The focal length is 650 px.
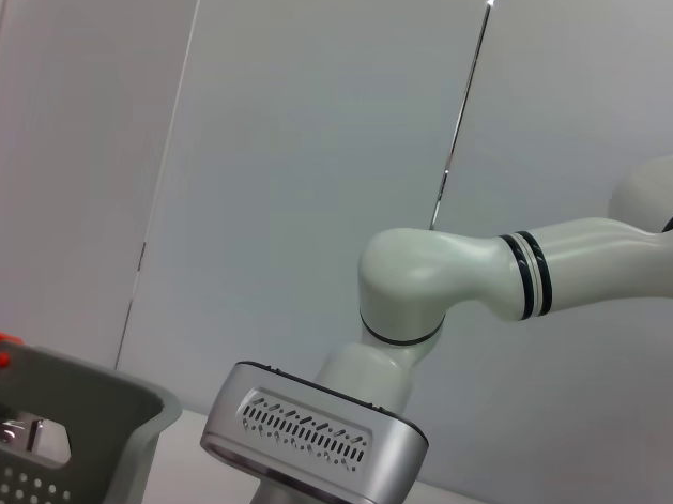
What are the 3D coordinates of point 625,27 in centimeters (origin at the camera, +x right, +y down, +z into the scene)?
(35.7, -27.8, 81.8)

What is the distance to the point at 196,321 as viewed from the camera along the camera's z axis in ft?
2.952

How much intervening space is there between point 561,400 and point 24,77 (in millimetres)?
706

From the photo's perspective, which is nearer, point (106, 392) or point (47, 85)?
point (106, 392)

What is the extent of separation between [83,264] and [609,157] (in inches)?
25.66

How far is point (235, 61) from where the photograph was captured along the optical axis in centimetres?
88.5

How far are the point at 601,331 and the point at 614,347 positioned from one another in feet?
0.081

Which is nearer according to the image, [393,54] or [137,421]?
[137,421]

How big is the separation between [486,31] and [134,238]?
0.532 meters

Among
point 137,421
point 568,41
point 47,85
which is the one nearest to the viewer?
point 137,421

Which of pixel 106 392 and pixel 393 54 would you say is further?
pixel 393 54

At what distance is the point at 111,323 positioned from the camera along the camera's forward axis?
86.8 centimetres

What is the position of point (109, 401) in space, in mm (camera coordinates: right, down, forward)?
(-126, 83, 363)

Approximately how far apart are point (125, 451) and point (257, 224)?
2.023 feet

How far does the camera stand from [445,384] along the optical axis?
854 mm

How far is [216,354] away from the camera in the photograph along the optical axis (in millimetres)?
895

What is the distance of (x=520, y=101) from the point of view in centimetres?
83.8

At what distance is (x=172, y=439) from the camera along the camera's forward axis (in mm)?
779

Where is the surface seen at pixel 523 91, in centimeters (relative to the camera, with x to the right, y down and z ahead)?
(23.8, -20.4, 83.7)

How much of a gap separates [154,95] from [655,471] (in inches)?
30.92

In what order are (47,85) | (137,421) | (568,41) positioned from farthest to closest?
(568,41) > (47,85) > (137,421)

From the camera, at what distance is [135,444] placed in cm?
28.6

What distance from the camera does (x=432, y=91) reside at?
0.852m
